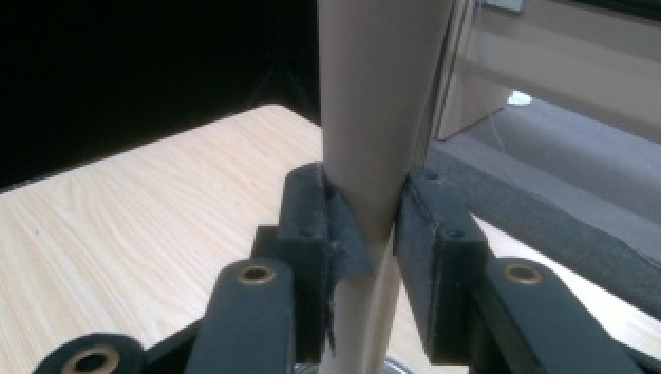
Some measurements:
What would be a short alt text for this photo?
Robot gripper holding a pale, smooth object
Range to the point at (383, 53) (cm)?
Approximately 7cm.
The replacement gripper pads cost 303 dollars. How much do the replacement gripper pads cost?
The replacement gripper pads cost 303 dollars.
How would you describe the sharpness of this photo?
Slightly soft and grainy
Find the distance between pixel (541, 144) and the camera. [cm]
Approximately 232cm.
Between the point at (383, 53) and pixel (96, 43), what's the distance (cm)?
Approximately 112cm.
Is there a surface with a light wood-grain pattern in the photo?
Yes, there is a light wood-grain surface.
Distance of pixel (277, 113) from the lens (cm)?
Approximately 74cm.
